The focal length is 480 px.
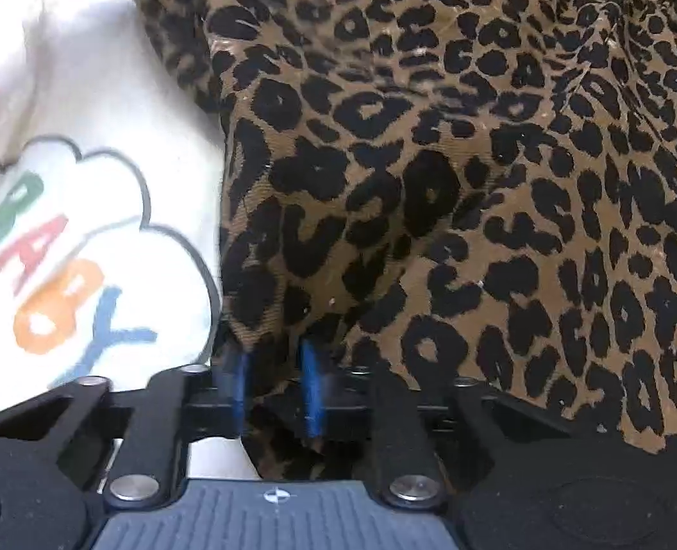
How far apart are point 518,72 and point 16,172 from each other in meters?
0.31

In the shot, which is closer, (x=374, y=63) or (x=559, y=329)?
(x=559, y=329)

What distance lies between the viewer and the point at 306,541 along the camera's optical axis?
52 mm

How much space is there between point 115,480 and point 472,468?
56 millimetres

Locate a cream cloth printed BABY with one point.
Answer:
[59,264]

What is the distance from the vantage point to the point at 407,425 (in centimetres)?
8.0

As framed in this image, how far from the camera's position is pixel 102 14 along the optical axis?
302mm

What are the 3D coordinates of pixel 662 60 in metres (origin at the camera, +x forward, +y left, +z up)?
(0.235, -0.218, 0.132)

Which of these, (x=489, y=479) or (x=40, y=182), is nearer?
(x=489, y=479)

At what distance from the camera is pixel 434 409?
0.09m

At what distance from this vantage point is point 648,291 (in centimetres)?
19.3

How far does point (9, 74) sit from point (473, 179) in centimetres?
33.5

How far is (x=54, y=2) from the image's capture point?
0.30 meters

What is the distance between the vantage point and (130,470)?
61mm

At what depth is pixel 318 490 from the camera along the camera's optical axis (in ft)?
0.20

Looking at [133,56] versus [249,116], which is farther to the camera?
[133,56]

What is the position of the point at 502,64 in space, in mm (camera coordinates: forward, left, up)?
(248, -99, 120)

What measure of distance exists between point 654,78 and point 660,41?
38mm
